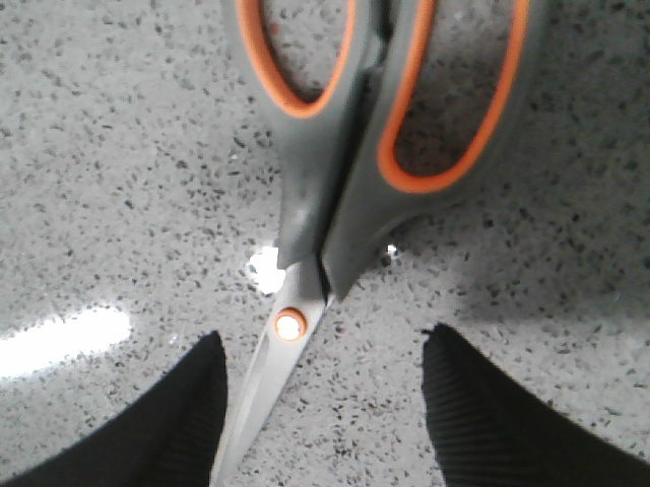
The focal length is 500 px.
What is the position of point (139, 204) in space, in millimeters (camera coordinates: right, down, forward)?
(-62, -9, 163)

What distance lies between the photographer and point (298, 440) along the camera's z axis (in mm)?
173

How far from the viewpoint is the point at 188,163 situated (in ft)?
0.502

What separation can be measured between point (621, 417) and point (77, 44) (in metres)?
0.191

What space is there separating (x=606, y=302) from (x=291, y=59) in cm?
10.4

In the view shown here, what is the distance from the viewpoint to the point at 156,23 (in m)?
0.143

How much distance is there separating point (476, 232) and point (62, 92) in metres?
0.134

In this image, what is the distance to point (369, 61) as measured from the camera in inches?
4.69

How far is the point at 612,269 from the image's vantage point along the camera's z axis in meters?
0.127

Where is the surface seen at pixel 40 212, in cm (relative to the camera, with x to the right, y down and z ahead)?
(-10.1, -0.7, 17.5)

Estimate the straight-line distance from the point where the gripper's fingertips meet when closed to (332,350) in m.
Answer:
0.041

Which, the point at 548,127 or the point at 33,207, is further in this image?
the point at 33,207

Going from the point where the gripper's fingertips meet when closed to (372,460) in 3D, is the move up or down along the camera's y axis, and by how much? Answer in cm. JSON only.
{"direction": "down", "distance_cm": 4.4}

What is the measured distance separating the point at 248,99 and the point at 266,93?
0.014m

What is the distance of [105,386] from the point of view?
19.1 cm

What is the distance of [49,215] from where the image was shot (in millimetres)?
175

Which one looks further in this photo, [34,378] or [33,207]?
[34,378]

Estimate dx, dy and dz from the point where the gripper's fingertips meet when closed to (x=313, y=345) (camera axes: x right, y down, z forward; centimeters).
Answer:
(-0.6, 0.4, 4.2)

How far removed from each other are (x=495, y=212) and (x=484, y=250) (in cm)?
1.1

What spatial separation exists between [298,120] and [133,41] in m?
0.059

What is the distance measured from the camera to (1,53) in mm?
161

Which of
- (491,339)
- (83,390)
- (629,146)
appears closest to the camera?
(629,146)

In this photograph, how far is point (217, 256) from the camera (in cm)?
16.0

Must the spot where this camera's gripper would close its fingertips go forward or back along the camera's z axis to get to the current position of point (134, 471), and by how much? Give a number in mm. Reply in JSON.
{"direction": "back", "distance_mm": 53}

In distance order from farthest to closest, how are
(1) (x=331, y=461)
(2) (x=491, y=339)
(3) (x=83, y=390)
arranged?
1. (3) (x=83, y=390)
2. (1) (x=331, y=461)
3. (2) (x=491, y=339)

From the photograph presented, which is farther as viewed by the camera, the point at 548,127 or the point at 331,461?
the point at 331,461

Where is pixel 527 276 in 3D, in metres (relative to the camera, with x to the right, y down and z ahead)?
(0.053, 0.012, 0.134)
